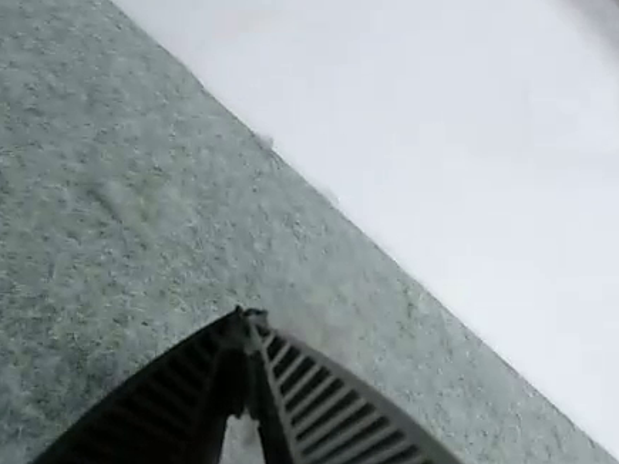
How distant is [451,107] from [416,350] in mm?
163

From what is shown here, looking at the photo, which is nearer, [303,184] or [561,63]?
[561,63]

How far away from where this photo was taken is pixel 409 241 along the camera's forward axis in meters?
0.484

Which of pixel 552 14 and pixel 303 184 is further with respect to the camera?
pixel 303 184

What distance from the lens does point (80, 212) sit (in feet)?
0.947

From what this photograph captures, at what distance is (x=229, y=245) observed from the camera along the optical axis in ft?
1.159

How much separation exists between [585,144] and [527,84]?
0.057 m

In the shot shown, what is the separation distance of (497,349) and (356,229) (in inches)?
6.02

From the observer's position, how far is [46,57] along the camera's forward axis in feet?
1.132

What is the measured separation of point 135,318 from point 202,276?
55 mm

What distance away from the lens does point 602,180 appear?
0.437 m

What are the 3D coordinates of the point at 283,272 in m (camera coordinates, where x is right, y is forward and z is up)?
(-0.015, 0.374, -0.024)

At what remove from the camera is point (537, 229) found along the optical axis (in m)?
0.462

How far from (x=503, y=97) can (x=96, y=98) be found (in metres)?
0.254

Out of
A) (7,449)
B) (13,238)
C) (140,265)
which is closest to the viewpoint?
(7,449)

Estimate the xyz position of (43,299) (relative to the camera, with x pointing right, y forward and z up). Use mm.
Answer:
(-103, 246, -26)

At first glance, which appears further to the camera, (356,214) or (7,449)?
(356,214)

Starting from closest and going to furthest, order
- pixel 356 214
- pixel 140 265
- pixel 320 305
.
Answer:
pixel 140 265 < pixel 320 305 < pixel 356 214

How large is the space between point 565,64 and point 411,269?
0.584 feet

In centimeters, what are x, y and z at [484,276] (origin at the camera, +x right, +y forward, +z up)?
(13.1, 48.7, -3.4)

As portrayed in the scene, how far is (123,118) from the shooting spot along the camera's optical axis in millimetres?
358

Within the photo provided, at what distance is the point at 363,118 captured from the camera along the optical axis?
1.461 feet

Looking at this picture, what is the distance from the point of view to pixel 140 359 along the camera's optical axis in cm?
26.0
